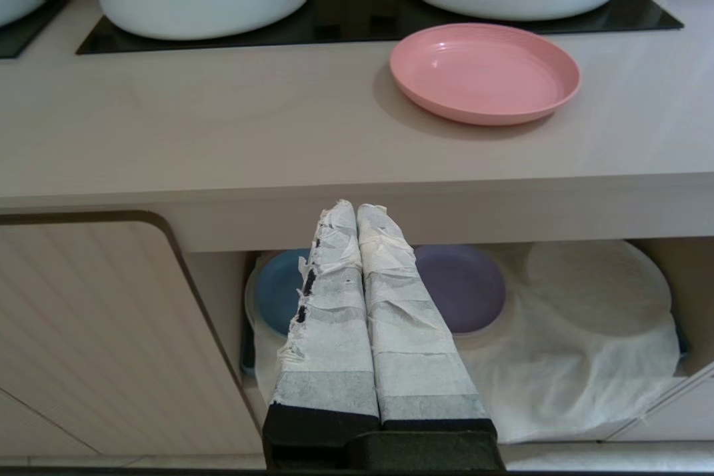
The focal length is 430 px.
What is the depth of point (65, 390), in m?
0.77
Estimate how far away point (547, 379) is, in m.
0.75
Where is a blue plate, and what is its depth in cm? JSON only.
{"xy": [281, 281], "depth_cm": 82.9}
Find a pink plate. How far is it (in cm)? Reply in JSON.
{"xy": [486, 74], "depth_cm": 50.4}
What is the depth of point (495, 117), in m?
0.42
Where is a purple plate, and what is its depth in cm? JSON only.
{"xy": [459, 272], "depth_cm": 82.6}
